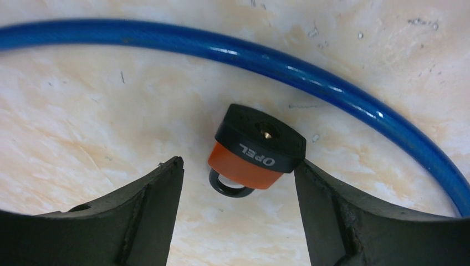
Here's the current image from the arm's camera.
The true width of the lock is four centimetres.
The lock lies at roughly twelve centimetres from the camera.
